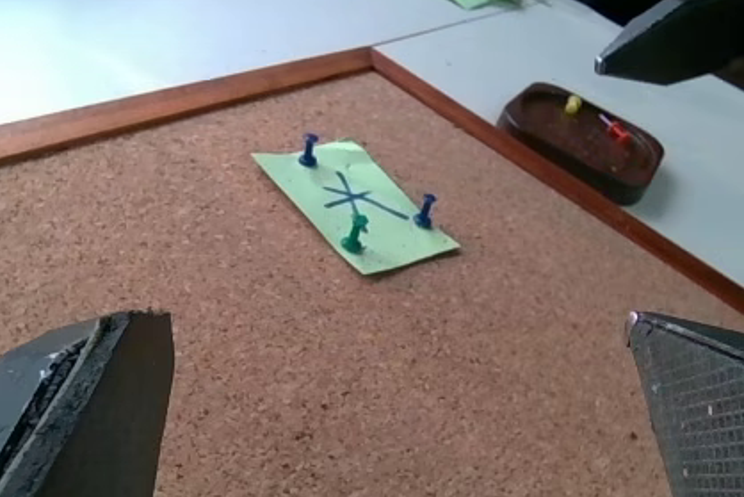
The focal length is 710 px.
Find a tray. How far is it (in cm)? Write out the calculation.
Location: (582, 138)
Edge pixels: (517, 94), (650, 179)
Size in pixels = √((650 - 517)² + (179 - 94)²) = 158 px
True size ≈ 9.0 cm
Distance = focal length · true size / size in pixels = 710 · 9.0 / 158 = 40.4 cm
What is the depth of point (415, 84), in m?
0.38
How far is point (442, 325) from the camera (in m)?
0.24
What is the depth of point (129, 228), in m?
0.23
